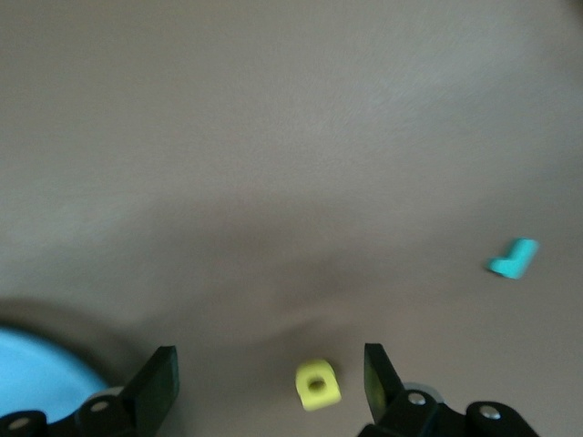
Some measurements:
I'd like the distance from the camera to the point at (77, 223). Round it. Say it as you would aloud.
twenty centimetres
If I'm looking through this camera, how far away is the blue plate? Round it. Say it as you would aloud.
twenty-one centimetres
